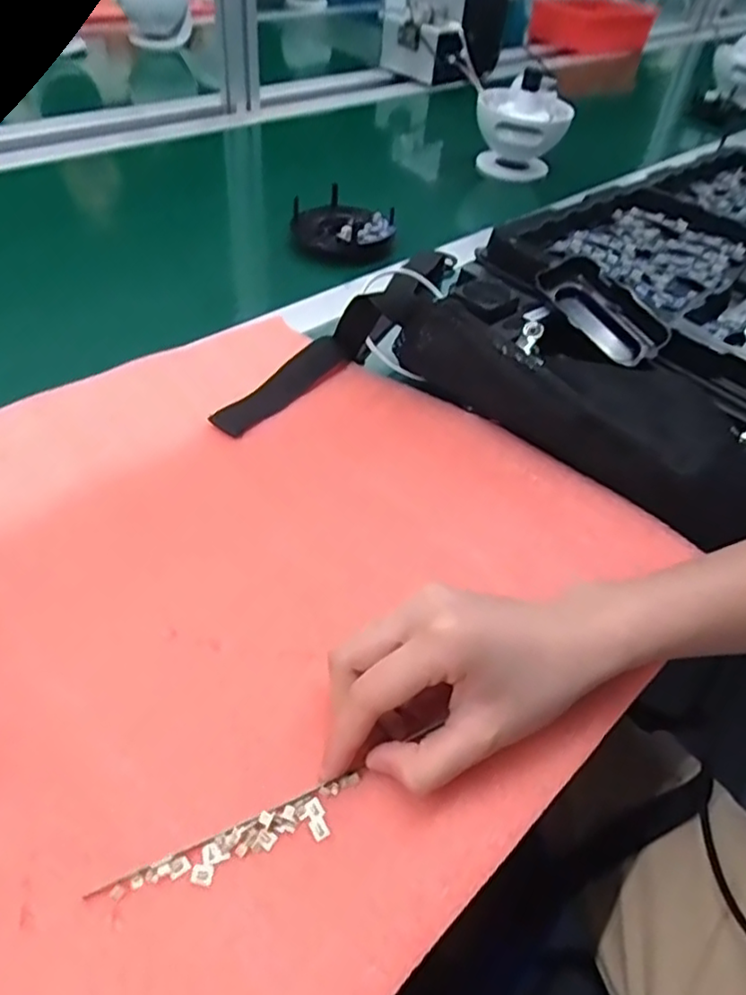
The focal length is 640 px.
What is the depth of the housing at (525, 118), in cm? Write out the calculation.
Edge pixels: (526, 67), (526, 182)
Actual span ~ 15.3 cm
Apparent span = 182 - 67 = 115 px
Distance = focal length * actual span / apparent span = 640 * 15.3 / 115 = 85.1 cm
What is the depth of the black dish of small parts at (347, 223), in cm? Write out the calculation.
Edge pixels: (289, 227), (395, 227)
Actual span ~ 10.7 cm
Apparent span = 395 - 289 = 106 px
Distance = focal length * actual span / apparent span = 640 * 10.7 / 106 = 64.6 cm
